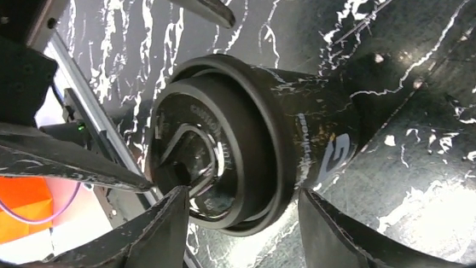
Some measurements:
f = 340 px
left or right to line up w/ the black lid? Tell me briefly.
From what I can see, left.
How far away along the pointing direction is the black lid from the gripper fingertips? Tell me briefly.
1.0cm ahead.
